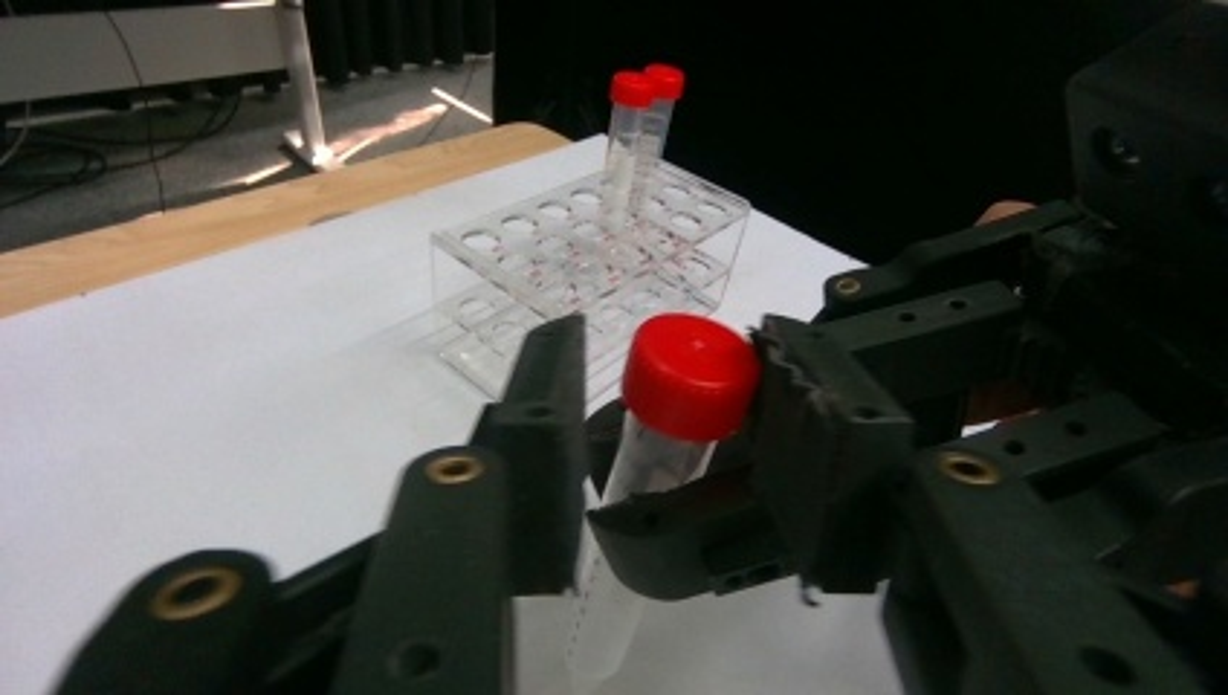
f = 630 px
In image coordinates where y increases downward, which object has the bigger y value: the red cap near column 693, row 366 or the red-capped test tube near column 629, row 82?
The red cap.
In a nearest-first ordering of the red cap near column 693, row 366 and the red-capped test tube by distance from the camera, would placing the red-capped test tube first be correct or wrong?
Wrong.
